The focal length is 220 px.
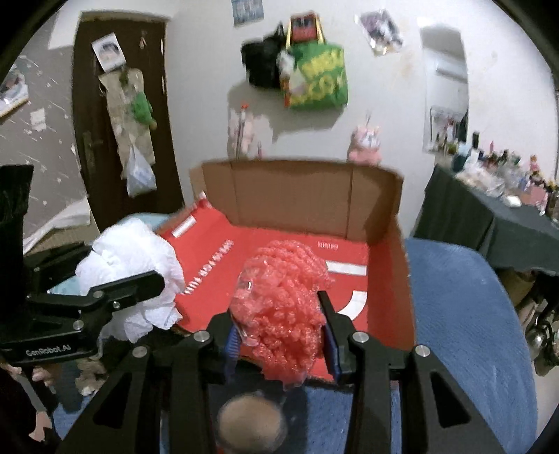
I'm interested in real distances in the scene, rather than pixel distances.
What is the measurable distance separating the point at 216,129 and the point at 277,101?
45.9 centimetres

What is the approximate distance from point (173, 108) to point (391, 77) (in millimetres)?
1465

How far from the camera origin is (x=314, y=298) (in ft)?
0.313

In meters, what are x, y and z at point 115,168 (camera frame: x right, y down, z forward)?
(-1.012, -0.458, 0.973)

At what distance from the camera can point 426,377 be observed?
48 mm

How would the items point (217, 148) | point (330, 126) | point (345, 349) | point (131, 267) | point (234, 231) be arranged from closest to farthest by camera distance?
point (345, 349) → point (131, 267) → point (234, 231) → point (330, 126) → point (217, 148)

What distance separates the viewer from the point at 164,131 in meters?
1.275

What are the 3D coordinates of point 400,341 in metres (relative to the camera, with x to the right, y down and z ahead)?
(0.105, 0.086, 0.150)

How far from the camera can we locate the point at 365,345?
6.9cm

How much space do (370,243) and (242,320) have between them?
30.9 centimetres

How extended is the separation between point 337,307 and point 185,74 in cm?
166.1

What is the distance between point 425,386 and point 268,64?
1.167 metres

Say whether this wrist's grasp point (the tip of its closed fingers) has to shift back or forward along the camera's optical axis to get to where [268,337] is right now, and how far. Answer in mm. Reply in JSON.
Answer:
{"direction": "back", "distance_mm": 43}

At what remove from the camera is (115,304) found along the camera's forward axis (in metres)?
0.092

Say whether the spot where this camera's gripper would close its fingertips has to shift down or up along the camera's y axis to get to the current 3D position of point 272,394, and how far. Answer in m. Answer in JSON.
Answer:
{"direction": "down", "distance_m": 0.104}

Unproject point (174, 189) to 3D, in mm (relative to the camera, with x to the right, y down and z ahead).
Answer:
(-844, -426, 1534)

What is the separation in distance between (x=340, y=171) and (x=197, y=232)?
26.4cm

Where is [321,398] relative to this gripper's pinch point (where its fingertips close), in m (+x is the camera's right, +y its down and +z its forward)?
(0.037, 0.107, 0.027)

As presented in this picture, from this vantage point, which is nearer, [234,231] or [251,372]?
[251,372]

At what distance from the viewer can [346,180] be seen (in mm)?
306

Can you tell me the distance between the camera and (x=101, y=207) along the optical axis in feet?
3.034

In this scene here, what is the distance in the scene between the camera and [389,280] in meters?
0.241

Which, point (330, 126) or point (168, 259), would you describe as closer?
point (168, 259)

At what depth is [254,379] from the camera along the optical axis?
0.176 m

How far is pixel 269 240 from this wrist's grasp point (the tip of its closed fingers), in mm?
249

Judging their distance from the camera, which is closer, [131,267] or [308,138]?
[131,267]

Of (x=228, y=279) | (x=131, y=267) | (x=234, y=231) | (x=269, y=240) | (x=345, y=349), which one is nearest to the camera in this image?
(x=345, y=349)
